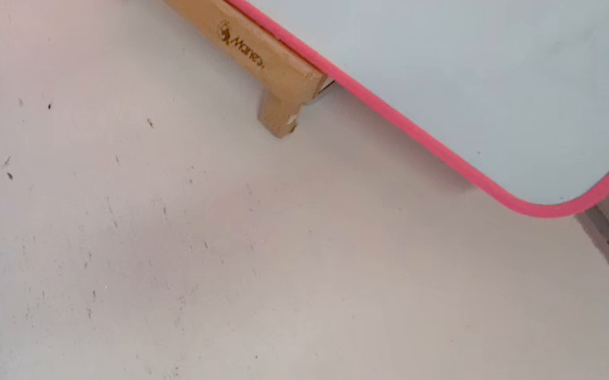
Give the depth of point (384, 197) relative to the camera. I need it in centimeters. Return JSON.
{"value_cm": 33.9}
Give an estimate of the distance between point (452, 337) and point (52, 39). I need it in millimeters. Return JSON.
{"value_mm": 315}
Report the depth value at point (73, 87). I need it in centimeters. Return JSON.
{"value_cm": 34.5}
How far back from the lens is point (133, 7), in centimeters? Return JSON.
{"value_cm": 38.2}
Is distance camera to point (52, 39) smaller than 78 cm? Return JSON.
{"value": true}
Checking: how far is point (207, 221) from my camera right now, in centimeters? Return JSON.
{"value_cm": 31.3}
